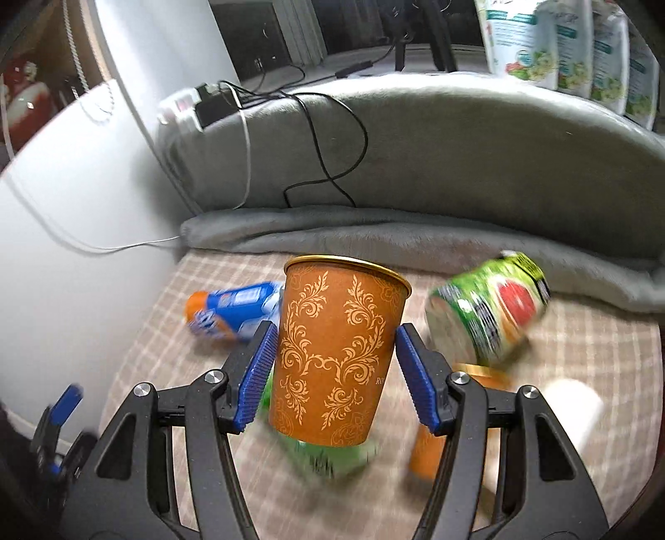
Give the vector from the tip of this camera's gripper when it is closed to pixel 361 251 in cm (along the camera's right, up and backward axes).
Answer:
(3.2, 5.0, -17.8)

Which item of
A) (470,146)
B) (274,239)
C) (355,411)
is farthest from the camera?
(274,239)

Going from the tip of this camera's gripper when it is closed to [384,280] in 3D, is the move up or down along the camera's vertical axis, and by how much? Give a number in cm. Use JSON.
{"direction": "up", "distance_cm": 2.9}

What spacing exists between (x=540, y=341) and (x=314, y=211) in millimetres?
318

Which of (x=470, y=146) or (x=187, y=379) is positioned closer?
(x=470, y=146)

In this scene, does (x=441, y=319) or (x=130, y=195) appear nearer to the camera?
(x=441, y=319)

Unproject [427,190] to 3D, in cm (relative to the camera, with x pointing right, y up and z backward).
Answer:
(10.3, 7.9, -26.0)

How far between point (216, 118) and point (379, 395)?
382mm

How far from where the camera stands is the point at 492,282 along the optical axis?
0.171 m

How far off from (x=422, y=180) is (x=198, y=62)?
577mm

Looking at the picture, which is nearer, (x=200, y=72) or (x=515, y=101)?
(x=515, y=101)

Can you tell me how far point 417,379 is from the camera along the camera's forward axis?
0.269 ft

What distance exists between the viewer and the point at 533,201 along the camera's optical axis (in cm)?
20.7

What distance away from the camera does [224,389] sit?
0.069 m

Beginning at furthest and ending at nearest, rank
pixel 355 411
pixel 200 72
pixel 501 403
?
pixel 200 72, pixel 355 411, pixel 501 403

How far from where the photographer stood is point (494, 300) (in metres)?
0.159

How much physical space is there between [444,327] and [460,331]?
0.020 meters

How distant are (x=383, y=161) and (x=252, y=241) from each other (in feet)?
0.757

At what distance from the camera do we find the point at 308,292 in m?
0.109

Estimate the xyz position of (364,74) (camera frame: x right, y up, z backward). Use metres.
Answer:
(0.038, 0.234, -0.255)

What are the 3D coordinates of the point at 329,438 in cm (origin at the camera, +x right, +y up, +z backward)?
(-0.2, -7.7, -9.3)

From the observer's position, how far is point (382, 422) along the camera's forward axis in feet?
0.647

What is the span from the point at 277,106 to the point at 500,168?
25.1 cm

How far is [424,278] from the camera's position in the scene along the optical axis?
287 millimetres

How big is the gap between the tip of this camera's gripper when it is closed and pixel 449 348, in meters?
0.107

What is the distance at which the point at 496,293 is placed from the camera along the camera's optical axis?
16.3 centimetres

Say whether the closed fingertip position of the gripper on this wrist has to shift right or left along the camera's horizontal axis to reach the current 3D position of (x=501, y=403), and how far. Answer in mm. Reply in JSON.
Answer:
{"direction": "right", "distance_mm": 55}
